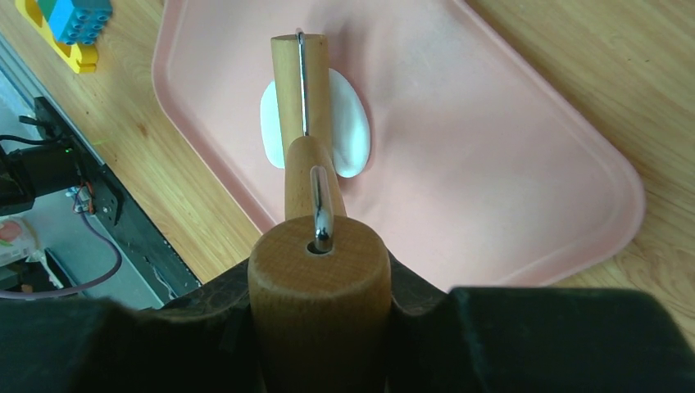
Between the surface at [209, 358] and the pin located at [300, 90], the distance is 15.4 cm.
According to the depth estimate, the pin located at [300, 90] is 18.4 cm from the camera.
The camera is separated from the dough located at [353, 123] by 21.6 cm.
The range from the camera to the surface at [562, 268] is 18.3 cm.
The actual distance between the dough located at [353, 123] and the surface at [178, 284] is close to 36.4 cm.
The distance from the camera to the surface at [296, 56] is 17.9 cm.
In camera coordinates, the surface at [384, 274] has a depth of 7.5 cm.
